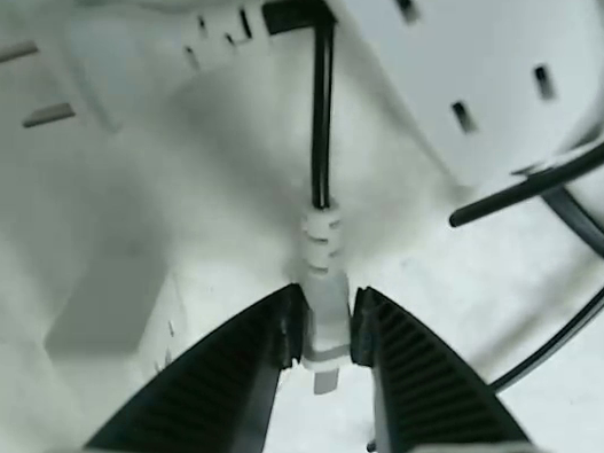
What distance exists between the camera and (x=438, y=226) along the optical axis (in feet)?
0.38

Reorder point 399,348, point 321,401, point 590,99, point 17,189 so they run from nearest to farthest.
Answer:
point 590,99 → point 399,348 → point 17,189 → point 321,401

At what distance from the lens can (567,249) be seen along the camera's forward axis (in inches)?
4.51

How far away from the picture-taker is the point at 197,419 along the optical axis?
0.286 ft

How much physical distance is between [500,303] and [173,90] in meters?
0.09

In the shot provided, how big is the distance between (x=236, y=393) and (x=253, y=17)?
0.214 feet

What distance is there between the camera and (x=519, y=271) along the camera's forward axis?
4.75 inches

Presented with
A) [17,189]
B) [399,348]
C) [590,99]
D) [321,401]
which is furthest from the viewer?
[321,401]

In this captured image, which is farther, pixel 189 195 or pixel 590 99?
pixel 189 195

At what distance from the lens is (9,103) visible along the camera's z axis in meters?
0.12

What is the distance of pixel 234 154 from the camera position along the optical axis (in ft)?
0.37

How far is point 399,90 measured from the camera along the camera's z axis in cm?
7.5

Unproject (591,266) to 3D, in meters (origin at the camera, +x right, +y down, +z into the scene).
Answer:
(0.067, 0.009, 0.116)

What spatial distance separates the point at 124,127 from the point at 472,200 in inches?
3.01

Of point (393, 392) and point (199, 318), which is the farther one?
point (199, 318)

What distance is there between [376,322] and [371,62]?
0.06 m

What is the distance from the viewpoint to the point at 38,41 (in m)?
0.10

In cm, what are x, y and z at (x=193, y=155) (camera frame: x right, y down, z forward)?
(-2.4, -1.5, 11.5)

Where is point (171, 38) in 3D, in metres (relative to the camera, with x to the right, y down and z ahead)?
(-0.022, -0.032, 0.092)

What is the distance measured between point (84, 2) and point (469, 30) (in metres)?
0.07

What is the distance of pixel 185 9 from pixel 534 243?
0.09m

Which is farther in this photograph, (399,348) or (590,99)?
(399,348)

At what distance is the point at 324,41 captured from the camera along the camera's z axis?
0.306ft
